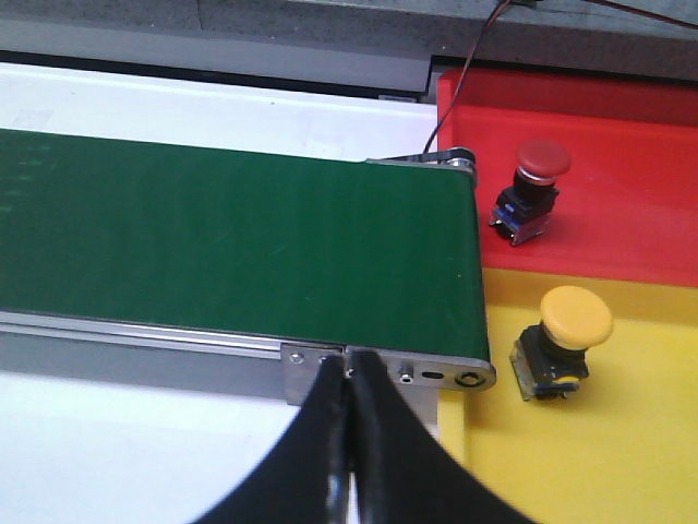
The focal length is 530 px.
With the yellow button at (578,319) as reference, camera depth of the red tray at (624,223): farther.
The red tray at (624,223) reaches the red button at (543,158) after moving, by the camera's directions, 89 mm to the left, 41 mm up and 69 mm back.
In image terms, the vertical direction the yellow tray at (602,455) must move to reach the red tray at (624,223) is up.
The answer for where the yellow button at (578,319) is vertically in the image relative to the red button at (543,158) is down.
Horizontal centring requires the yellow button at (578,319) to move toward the left.
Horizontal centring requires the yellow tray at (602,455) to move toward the left.
